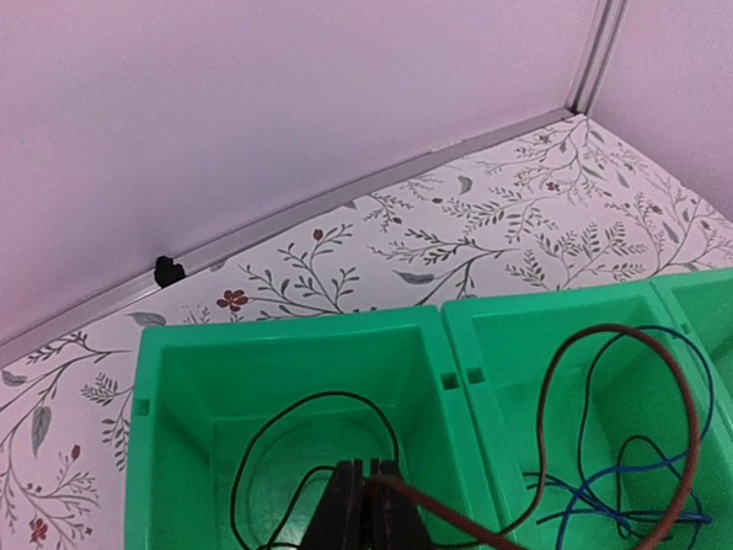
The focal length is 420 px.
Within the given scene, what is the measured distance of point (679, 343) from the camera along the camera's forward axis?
6.32 inches

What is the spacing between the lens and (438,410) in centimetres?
14.4

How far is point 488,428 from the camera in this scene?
0.13 m

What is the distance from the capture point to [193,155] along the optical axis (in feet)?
0.84

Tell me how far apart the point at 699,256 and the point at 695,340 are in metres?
0.24

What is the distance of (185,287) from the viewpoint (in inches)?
10.29

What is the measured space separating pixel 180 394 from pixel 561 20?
1.690ft

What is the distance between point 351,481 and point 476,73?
39.3 cm

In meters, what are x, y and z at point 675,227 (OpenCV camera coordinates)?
(0.317, -0.047, 0.348)

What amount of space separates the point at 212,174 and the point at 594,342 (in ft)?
0.87

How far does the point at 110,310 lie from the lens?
9.82 inches

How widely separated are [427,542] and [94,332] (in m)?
0.25

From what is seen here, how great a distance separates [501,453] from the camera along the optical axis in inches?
5.07

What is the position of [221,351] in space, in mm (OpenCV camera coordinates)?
(-56, 30, 153)

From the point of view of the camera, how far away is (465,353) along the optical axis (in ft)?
0.50

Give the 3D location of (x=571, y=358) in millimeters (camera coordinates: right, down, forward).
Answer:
(116, 48, 215)

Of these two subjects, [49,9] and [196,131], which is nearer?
[49,9]

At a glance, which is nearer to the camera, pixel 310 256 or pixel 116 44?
pixel 116 44

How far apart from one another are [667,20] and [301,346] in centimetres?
57.1

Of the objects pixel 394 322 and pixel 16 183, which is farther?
pixel 16 183

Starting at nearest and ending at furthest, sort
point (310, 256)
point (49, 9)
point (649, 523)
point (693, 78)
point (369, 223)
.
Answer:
1. point (49, 9)
2. point (649, 523)
3. point (310, 256)
4. point (369, 223)
5. point (693, 78)

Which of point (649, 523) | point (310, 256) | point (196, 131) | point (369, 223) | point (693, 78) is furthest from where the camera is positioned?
point (693, 78)

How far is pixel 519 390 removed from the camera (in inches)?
8.91
